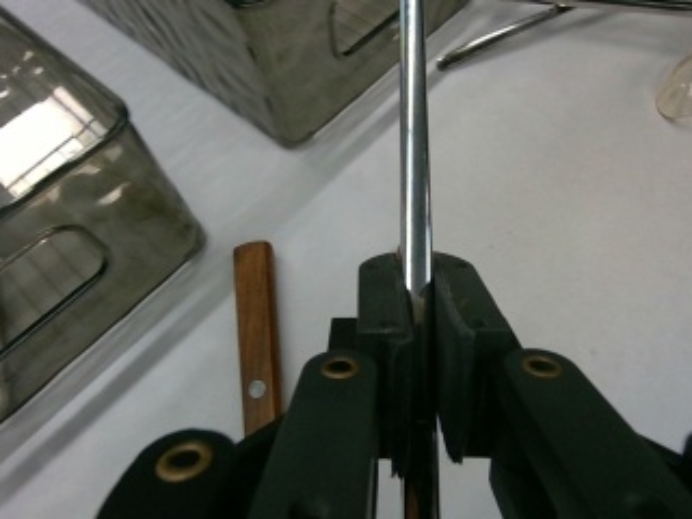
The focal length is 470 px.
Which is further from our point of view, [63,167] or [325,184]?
[325,184]

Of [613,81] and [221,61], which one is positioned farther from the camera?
[613,81]

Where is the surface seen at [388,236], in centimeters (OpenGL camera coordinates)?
(1.8, 1.0, -20.2)

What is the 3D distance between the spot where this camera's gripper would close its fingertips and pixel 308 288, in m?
0.088

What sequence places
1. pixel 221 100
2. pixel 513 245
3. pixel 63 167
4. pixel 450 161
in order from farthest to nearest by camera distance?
pixel 221 100
pixel 450 161
pixel 513 245
pixel 63 167

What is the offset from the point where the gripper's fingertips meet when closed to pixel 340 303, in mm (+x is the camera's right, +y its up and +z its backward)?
(-18, -10, -78)

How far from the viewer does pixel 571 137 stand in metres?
0.216

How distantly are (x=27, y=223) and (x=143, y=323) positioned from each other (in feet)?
0.224

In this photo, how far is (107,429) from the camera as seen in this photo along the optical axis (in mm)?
177

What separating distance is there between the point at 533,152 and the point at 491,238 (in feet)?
0.170

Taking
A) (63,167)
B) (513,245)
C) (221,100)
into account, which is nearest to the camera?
(63,167)

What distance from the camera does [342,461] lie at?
0.053 m

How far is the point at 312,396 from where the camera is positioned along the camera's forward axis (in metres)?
0.065

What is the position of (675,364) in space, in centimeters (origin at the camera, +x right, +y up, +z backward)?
(12.2, -3.9, -16.6)

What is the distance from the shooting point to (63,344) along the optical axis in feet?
0.584

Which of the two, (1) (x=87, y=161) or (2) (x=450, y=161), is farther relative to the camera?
(2) (x=450, y=161)

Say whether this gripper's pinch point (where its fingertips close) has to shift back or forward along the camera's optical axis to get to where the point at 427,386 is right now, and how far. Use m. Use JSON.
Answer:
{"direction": "back", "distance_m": 0.027}

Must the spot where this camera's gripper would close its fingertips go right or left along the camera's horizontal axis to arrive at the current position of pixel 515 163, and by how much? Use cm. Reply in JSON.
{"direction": "right", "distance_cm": 6.2}

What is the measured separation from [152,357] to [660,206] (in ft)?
0.726

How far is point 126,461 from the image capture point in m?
0.171

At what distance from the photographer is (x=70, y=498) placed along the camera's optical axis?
0.168m

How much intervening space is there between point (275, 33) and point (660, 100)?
186mm

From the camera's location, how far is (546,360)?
0.070 meters

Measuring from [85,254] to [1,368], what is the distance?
2.35 inches

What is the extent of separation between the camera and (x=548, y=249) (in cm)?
19.2

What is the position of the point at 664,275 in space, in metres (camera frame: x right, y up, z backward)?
(0.129, -0.007, -0.181)

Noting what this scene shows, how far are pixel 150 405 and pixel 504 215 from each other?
162 mm
